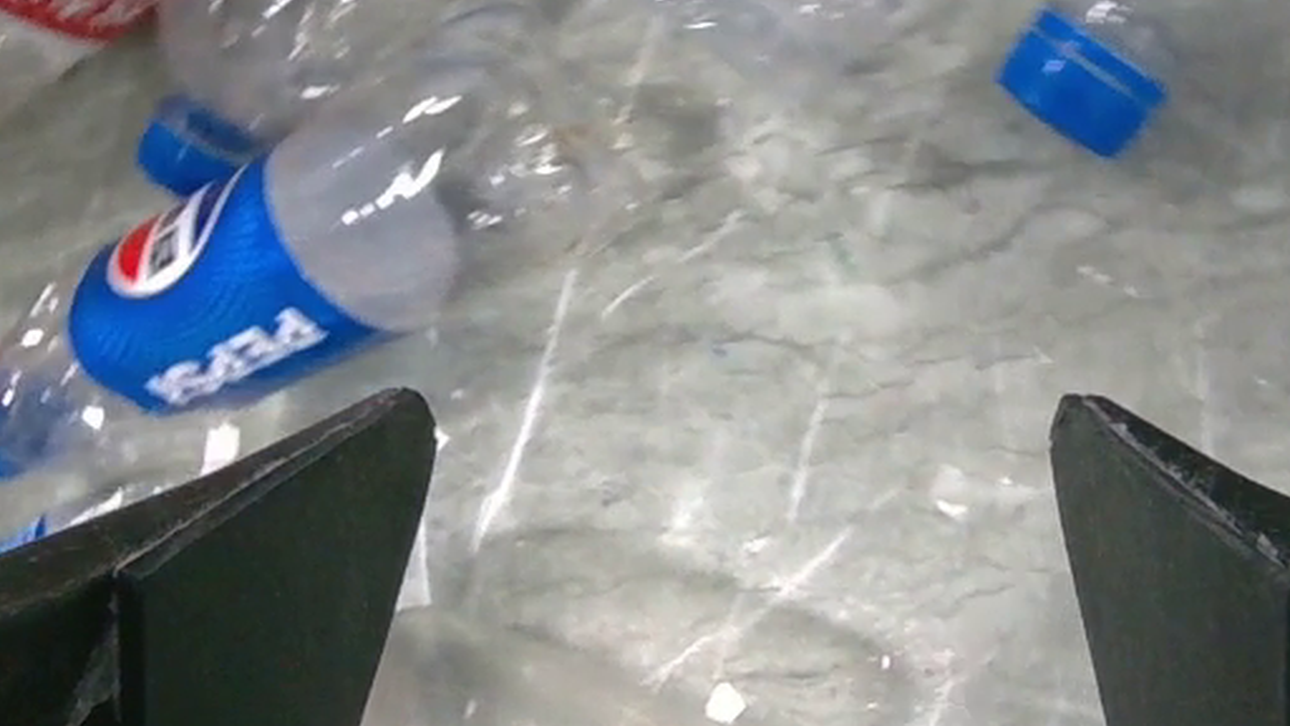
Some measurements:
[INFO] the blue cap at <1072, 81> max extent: 1 inch
